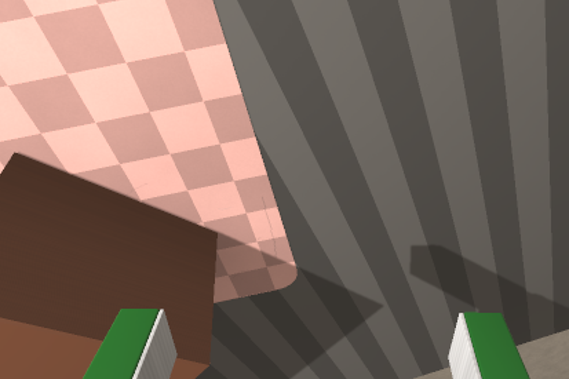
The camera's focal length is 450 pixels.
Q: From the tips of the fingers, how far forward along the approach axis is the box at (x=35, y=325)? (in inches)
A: Approximately 0.4 in
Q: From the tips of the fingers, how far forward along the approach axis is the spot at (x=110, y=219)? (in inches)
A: Approximately 2.4 in
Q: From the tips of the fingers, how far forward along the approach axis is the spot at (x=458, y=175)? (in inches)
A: Approximately 3.9 in
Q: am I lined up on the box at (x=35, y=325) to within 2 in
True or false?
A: False
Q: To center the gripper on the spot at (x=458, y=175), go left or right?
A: Right
